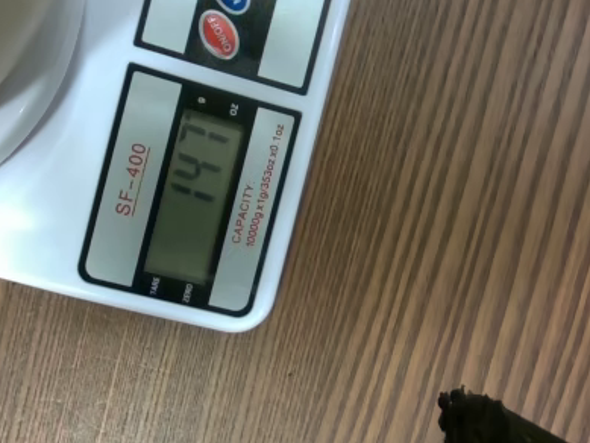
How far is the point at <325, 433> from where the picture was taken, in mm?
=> 175 mm
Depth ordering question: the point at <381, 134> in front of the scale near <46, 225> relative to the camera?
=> no
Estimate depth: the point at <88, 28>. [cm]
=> 14.2 cm
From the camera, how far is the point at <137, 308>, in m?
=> 0.147 m
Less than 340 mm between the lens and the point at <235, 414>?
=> yes
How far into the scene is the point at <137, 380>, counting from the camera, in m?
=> 0.166 m
